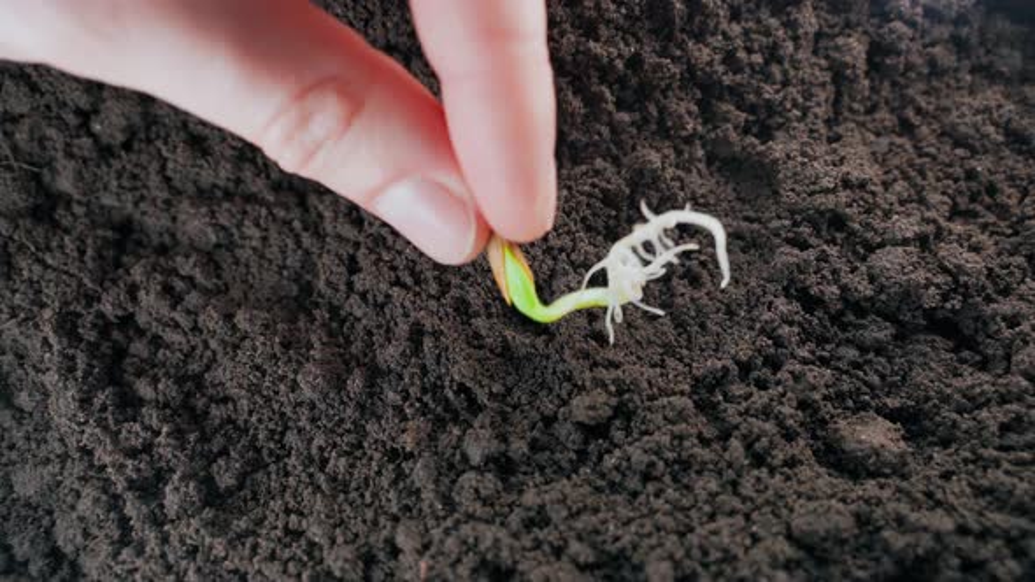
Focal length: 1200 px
Prompt: how far away is point (x=76, y=428) from the camera in this shot
Round it. Say it as you would aloud.
Response: nineteen centimetres

Prompt: distance camera the sprouted seed located at (x=614, y=265)
Round it. Say it as you would aloud.
Response: nineteen centimetres

Prompt: What's the camera depth reading for point (x=190, y=367)? Round it. Say it as you would aloud.
Response: twenty centimetres

Prompt: More than 40 centimetres between the camera and point (x=895, y=319)?
Response: no

Prompt: Estimate the distance that separates point (x=190, y=367) and the sprouted seed located at (x=614, y=265). Round it. Say it as you would aloud.
Response: seven centimetres

